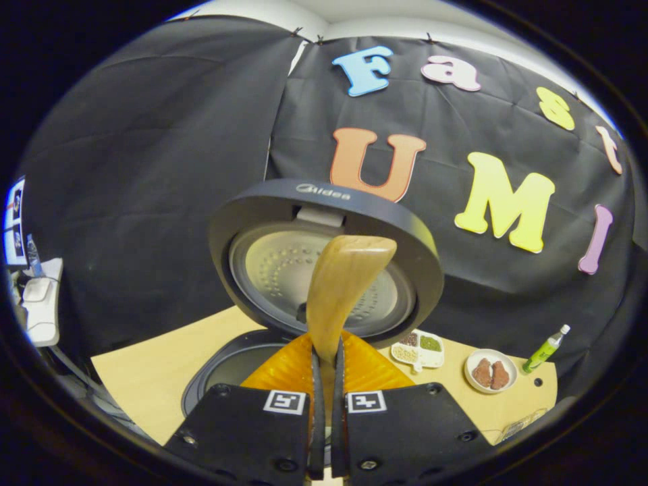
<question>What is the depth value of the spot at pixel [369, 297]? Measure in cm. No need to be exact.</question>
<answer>approximately 19 centimetres</answer>
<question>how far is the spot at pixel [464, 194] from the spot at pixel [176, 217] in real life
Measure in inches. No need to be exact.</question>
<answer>approximately 42 inches</answer>
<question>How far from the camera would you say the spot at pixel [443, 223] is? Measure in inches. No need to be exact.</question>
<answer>approximately 25 inches</answer>
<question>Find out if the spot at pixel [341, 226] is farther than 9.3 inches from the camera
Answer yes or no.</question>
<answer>no</answer>
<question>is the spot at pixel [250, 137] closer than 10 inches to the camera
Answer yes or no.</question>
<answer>no</answer>
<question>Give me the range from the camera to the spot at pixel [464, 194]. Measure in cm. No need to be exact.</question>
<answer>approximately 59 centimetres</answer>
